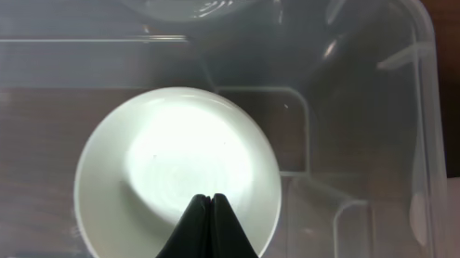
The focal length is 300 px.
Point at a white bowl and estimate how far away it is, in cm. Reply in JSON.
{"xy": [141, 147], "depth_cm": 20.1}
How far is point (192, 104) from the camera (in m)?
0.184
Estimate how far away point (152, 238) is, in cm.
20.2
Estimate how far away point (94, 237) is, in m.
0.173
